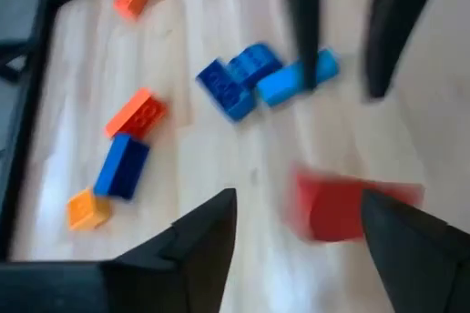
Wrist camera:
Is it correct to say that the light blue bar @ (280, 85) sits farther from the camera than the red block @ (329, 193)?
yes
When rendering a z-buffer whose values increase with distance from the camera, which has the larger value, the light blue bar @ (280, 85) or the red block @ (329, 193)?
the light blue bar
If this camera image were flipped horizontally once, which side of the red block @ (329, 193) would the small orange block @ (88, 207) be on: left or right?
right
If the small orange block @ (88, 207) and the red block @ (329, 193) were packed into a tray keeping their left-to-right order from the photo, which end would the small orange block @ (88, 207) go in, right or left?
left
